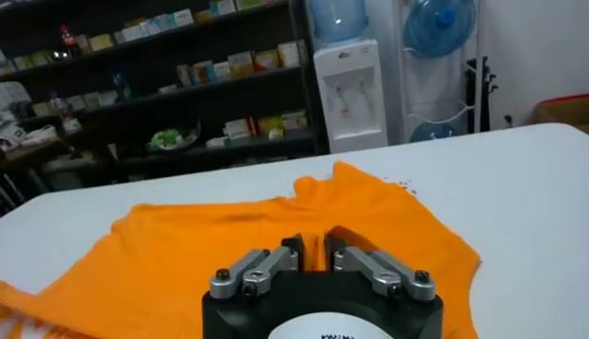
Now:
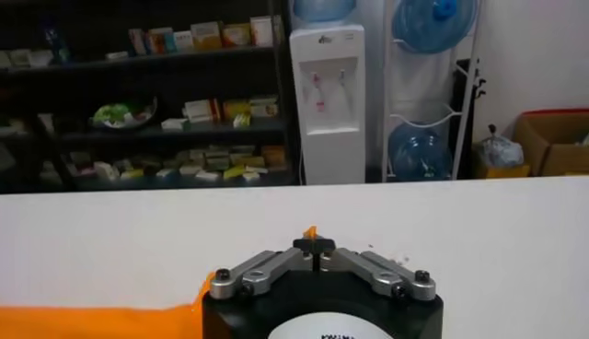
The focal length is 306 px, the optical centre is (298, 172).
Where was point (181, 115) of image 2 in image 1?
[222, 134]
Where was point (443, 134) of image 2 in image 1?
[461, 129]
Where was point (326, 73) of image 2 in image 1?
[347, 83]
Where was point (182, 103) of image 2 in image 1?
[223, 123]
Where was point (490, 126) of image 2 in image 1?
[507, 117]
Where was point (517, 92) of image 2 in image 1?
[530, 84]
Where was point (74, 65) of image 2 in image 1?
[133, 101]
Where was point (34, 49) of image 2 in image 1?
[102, 91]
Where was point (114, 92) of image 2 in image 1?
[165, 120]
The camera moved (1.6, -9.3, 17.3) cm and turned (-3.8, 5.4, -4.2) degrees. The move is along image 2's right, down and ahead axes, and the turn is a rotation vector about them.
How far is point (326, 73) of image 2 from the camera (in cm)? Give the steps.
Match in image 1: (347, 83)
Lens distortion: small
Without the rotation = (347, 83) rotated by (3.8, -5.4, 4.2) degrees = (326, 65)
Parallax in y = 65 − 73 = -8 px, too small to triangulate
Depth by eye ≈ 125.3 cm
